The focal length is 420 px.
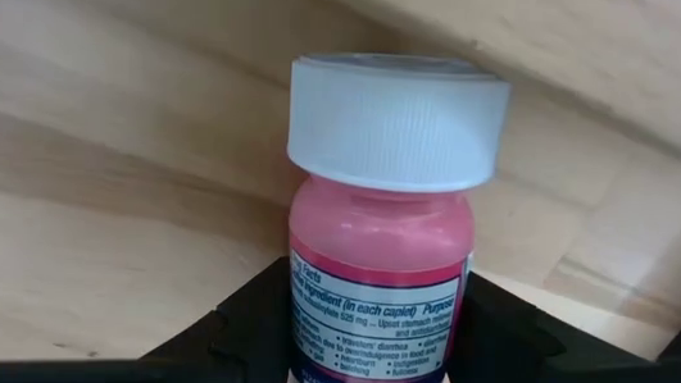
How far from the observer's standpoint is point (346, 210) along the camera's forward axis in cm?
7.0

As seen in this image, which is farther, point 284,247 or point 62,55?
point 284,247

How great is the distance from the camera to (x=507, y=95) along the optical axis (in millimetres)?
71

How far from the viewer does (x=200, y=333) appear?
0.064 meters

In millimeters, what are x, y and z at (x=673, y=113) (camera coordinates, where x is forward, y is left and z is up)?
(111, -87, 20)

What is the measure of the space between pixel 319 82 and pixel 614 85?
81 millimetres

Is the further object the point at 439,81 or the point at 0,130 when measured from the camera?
the point at 0,130

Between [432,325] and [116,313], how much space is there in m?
0.079

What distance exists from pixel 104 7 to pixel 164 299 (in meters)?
0.068

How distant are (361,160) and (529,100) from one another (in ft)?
0.192

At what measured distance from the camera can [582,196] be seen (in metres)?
0.116

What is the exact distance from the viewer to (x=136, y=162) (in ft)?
0.294

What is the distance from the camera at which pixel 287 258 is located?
10.2 centimetres

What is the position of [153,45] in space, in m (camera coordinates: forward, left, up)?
(0.082, 0.037, 0.029)

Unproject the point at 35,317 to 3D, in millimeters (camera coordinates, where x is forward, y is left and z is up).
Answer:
(99, 76, -31)

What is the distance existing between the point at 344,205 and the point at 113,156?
5.4 cm

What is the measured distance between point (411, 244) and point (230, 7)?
57 mm

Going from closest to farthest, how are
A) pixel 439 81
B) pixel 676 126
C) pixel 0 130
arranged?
pixel 439 81 < pixel 0 130 < pixel 676 126

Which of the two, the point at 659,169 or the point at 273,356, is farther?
the point at 659,169

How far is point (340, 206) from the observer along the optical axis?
2.77 inches

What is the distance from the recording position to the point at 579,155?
110mm

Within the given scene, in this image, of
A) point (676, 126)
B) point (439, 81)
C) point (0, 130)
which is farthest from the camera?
point (676, 126)

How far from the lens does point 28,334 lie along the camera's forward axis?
101 mm
